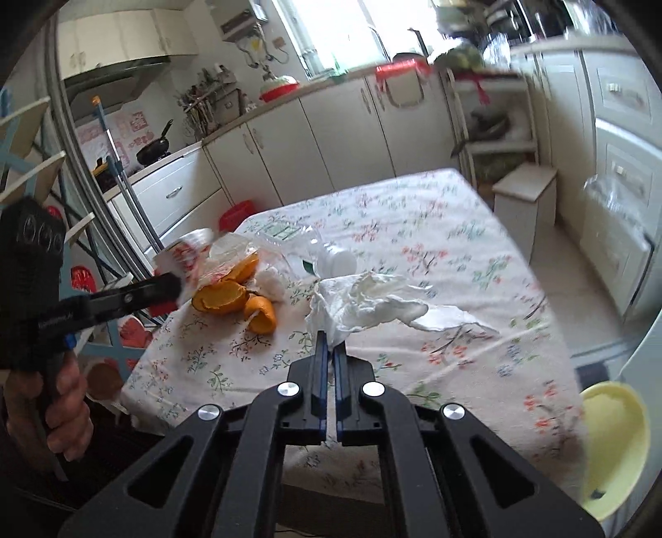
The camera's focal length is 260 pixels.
When the point at (x=227, y=181) and the point at (x=367, y=468) are compared by camera distance, the farther is the point at (x=227, y=181).
The scene depth at the point at (x=123, y=211) is 888 mm.
Relative to the camera, the point at (x=329, y=485) sits at a depth of 126 mm.
Judging by eye, the point at (x=443, y=188) is 384 mm from the camera.
The camera is separated from the point at (x=185, y=207) by 1279 mm.
Relative to the camera, the point at (x=134, y=299) sits at a depth of 123 mm.
In the real scene, the point at (x=329, y=485) and the point at (x=185, y=207) are separated by 1539 mm, point to point.
